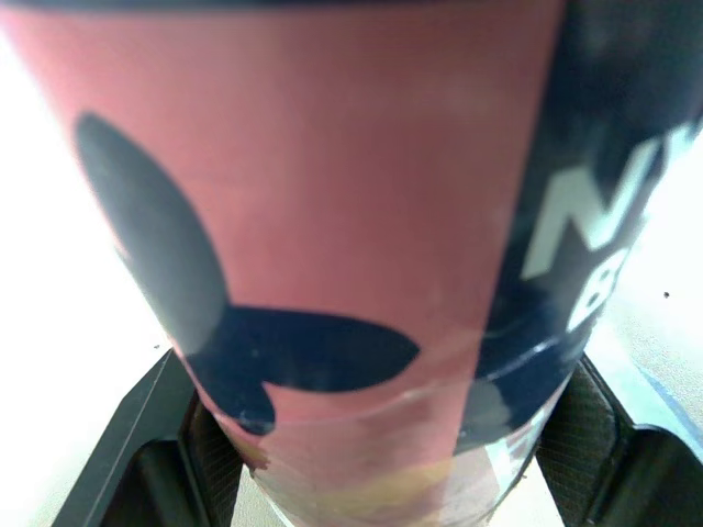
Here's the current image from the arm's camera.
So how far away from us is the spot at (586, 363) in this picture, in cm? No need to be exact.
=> roughly 7 cm
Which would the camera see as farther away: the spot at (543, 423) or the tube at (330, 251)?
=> the spot at (543, 423)
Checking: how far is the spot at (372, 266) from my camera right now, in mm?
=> roughly 43 mm
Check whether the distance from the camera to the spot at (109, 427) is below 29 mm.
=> nope
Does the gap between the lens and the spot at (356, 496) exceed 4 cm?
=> yep
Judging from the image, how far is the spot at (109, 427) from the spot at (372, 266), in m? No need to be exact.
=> roughly 0.05 m
